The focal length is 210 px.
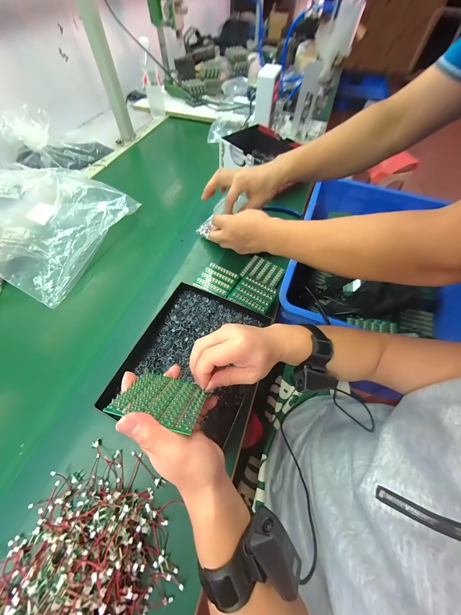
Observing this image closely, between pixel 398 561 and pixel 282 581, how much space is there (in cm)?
10.2

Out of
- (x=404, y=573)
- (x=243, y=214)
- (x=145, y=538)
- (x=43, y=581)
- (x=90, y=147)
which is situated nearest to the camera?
(x=404, y=573)

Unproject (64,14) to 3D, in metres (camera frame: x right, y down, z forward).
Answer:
(-0.586, -1.033, 0.754)

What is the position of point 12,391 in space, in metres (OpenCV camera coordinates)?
(-0.392, 0.152, 0.386)

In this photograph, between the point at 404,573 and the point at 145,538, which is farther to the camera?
the point at 145,538

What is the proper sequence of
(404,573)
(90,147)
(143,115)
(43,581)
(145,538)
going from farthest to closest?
(143,115) → (90,147) → (145,538) → (43,581) → (404,573)

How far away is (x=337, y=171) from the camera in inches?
18.00

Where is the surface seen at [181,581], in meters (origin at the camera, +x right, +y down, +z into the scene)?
(-0.060, 0.340, 0.265)

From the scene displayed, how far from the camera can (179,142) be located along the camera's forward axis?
1086 mm

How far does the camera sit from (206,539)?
0.20 meters

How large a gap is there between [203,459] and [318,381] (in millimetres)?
192

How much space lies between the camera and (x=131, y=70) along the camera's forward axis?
3.487 feet

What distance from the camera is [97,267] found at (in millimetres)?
540

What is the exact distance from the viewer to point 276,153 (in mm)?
811

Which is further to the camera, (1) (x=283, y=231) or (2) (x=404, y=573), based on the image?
(1) (x=283, y=231)

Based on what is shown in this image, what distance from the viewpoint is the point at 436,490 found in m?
0.20

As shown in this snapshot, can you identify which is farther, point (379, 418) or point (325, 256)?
point (379, 418)

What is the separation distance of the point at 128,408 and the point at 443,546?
291 millimetres

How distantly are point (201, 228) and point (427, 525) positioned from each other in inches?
24.02

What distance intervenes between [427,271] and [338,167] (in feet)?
1.10

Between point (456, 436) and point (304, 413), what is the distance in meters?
0.28

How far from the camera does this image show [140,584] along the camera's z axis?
25.9 centimetres

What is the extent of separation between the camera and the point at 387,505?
0.720ft
